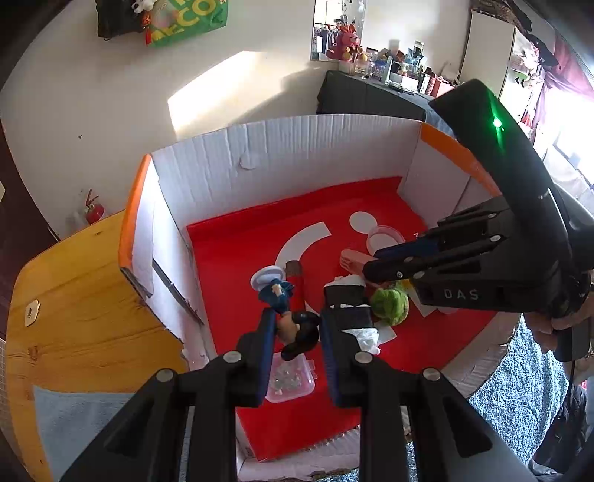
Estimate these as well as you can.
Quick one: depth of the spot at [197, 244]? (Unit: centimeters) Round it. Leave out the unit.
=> 21
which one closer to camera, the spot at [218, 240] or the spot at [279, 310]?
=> spot at [279, 310]
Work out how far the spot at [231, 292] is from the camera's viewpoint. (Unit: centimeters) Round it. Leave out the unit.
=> 19
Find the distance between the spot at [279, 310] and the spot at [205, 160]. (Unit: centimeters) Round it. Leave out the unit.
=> 13
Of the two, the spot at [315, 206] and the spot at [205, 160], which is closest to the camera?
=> spot at [205, 160]
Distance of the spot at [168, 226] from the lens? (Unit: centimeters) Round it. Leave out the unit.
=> 15
